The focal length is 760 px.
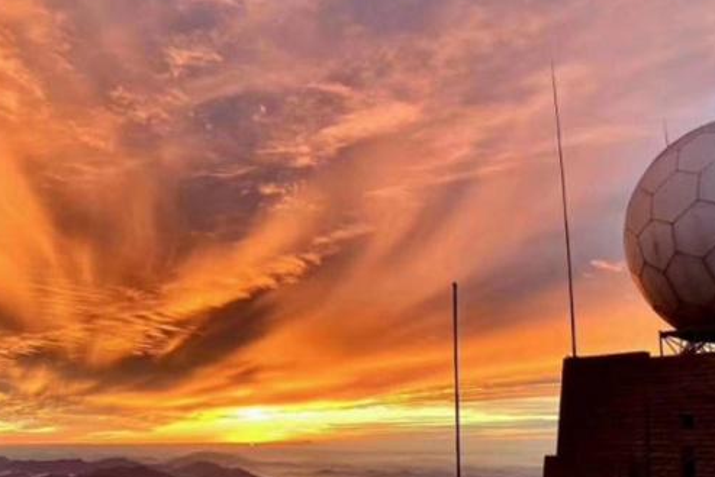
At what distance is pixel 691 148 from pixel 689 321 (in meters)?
3.85

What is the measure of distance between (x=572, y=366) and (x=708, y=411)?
3.36 meters

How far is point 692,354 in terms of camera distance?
50.4 ft

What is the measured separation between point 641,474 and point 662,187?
6.19 meters

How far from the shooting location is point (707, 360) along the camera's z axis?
15.0 m

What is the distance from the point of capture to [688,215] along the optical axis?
16.0 metres

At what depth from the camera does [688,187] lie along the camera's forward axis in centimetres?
1627

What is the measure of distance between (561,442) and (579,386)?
1.35 meters

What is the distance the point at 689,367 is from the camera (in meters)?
15.3

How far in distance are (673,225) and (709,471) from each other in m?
5.06

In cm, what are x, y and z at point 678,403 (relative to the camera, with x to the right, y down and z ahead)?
(645, 332, 1529)

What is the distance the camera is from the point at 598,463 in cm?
1643

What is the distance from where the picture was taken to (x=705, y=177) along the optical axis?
16104 millimetres

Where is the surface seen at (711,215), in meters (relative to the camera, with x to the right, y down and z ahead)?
(7.34, -0.48, 15.66)

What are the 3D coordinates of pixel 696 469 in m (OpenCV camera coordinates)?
(6.51, 4.42, 14.61)

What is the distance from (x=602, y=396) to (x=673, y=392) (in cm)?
169

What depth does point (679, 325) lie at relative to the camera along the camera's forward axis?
1733cm

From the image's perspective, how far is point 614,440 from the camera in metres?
16.3
